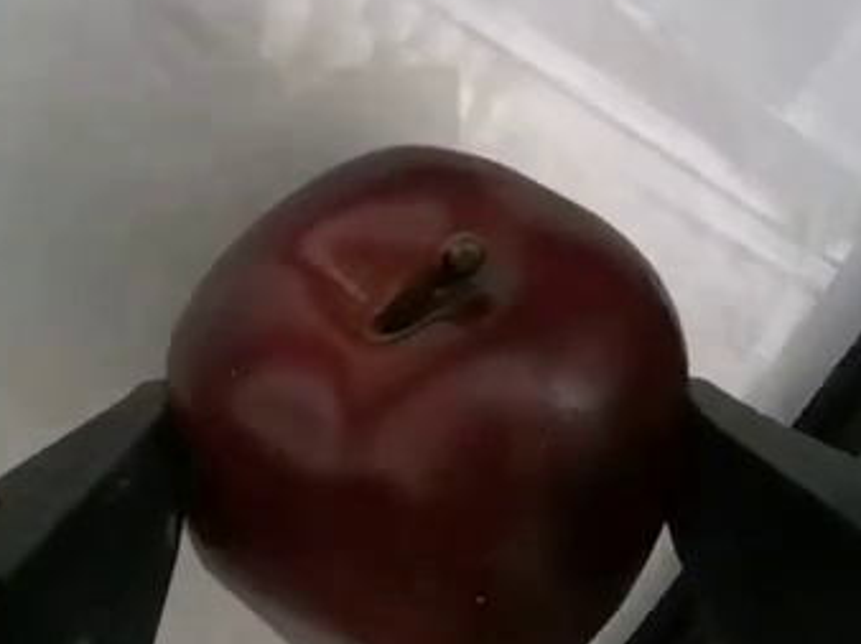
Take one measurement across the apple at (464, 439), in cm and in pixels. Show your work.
Physical span: about 6.0 cm
Edges: (191, 303), (656, 535)
Apparent span = sqrt((656 - 191)^2 + (535 - 303)^2) = 520 px
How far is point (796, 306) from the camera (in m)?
0.199
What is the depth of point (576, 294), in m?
0.088
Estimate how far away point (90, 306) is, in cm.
15.9
